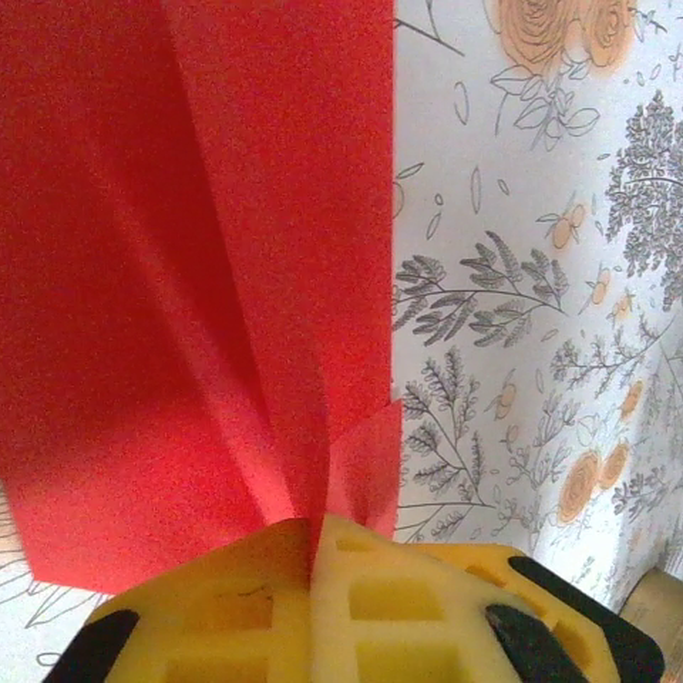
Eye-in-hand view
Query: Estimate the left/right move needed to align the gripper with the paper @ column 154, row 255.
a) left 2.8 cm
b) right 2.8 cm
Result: a
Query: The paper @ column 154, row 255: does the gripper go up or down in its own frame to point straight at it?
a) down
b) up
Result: b
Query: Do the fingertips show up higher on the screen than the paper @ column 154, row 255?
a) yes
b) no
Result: b
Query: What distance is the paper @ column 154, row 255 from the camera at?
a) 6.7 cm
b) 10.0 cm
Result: b
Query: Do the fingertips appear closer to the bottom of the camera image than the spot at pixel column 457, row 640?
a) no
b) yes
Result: a
